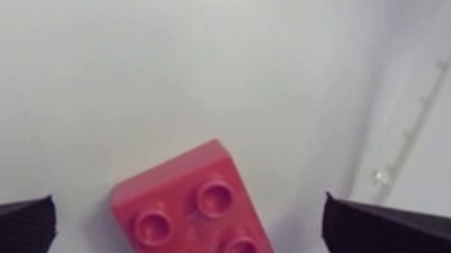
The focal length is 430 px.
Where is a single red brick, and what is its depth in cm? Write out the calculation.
Position in the image: (191, 223)
Endpoints: (133, 249), (247, 196)
Size in pixels = √((247 - 133)² + (249 - 196)²) = 126 px
Actual size ≈ 3.1 cm
Depth = focal length · actual size / size in pixels = 430 · 3.1 / 126 = 10.6 cm
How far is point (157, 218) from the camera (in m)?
0.10
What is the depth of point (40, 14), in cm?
11.1
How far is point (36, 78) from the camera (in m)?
0.11
